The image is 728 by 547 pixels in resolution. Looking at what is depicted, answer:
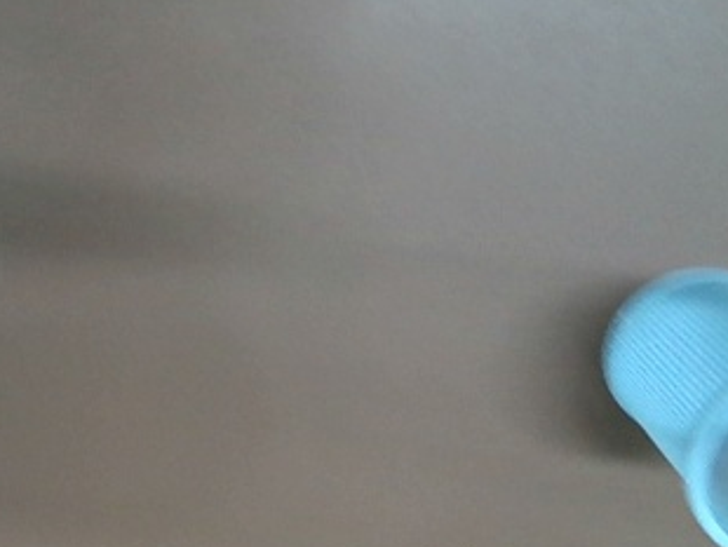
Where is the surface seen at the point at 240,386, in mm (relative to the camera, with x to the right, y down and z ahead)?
(-60, 54, 434)

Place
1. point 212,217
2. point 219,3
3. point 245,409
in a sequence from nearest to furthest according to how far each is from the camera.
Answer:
point 219,3 < point 212,217 < point 245,409

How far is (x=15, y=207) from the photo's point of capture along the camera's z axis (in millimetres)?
396

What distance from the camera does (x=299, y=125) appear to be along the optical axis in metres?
0.396

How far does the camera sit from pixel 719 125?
1.351 feet

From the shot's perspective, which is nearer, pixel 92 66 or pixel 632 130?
pixel 92 66

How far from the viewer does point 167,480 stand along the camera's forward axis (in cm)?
44.8

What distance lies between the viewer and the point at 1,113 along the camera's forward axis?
381 millimetres

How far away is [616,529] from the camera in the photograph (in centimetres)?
47.5

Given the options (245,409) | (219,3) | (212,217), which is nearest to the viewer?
(219,3)

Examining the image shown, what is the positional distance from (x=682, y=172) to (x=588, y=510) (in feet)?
0.561

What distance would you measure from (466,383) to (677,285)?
10.3cm

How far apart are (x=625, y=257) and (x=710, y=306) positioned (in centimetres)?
4.1

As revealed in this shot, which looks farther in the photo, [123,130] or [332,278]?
[332,278]

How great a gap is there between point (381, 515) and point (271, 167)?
0.607ft

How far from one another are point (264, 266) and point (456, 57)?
4.89 inches

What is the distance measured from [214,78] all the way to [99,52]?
5.1 cm

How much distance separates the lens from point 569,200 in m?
0.417

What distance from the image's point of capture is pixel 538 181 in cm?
41.3

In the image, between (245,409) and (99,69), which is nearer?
(99,69)

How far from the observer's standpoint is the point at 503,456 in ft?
1.498

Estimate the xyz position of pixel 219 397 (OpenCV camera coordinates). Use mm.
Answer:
(-70, 60, 435)

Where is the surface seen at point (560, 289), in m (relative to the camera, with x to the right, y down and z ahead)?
(0.087, 0.007, 0.431)
